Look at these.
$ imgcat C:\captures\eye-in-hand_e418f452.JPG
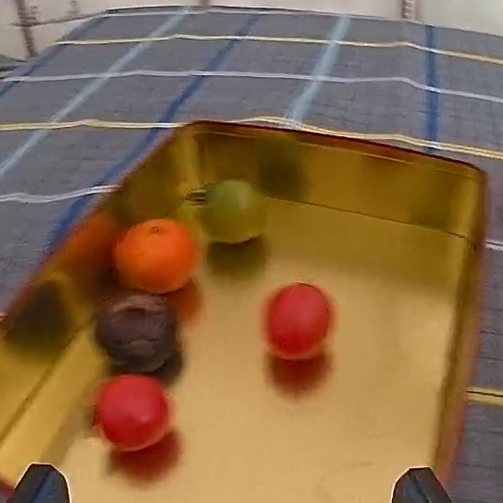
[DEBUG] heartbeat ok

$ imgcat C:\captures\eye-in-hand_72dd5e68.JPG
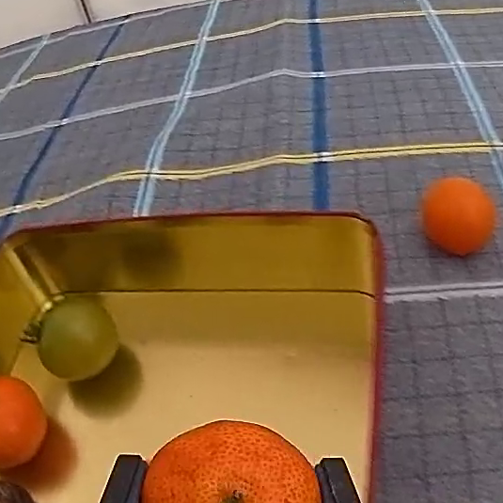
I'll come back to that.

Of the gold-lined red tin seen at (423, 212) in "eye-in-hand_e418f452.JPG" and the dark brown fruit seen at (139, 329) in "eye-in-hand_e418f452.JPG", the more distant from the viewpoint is the gold-lined red tin.
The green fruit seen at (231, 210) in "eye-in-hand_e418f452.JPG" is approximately 36 mm in width.
